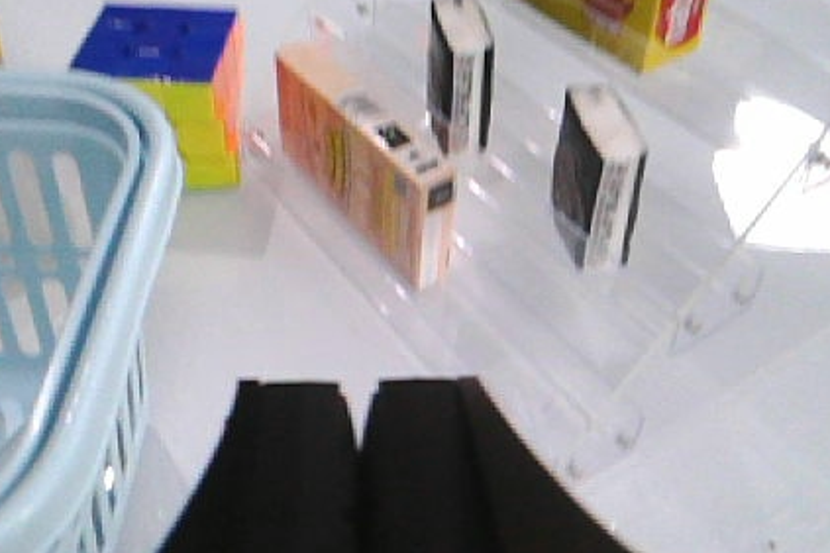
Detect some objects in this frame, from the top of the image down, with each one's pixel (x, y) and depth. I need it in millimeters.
1. blue and yellow cube: [189, 59], 571 mm
2. black and white box: [599, 157], 414 mm
3. orange small box: [391, 183], 518 mm

